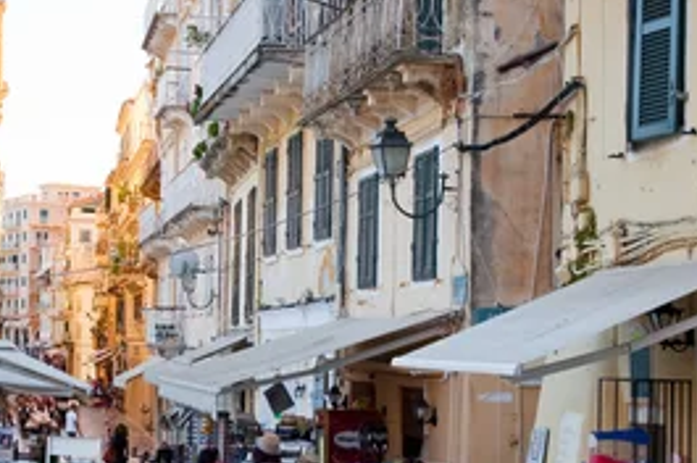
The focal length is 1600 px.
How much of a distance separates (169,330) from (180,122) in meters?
5.06

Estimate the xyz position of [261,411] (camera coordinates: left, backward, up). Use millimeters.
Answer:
(1342, -24675, -2785)

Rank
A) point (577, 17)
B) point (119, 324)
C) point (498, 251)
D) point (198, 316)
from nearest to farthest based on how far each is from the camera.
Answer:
point (577, 17) → point (498, 251) → point (198, 316) → point (119, 324)

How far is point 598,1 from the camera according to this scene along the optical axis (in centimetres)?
1285

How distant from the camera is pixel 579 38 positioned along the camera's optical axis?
13237mm

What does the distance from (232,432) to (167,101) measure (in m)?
14.8

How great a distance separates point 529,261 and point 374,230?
377 centimetres

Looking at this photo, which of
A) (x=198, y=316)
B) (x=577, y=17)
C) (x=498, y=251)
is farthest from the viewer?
(x=198, y=316)

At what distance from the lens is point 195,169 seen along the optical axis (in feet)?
114

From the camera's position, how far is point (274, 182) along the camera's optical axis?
25.7 metres

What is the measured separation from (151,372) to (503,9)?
317 inches

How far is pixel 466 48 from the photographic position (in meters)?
16.2

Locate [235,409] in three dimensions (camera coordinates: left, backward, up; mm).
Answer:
(1839, -25936, -2885)

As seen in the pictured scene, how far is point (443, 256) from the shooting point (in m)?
16.7

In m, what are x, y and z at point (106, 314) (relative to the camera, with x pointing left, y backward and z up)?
(10.12, -66.72, -3.46)

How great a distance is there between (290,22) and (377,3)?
447cm

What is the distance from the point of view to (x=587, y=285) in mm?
11801

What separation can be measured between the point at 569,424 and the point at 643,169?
2217mm

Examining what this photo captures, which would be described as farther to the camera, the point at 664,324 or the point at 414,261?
the point at 414,261

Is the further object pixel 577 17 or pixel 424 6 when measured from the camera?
pixel 424 6

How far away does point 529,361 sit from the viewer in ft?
32.4

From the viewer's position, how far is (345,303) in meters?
20.4

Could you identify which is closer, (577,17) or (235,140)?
(577,17)
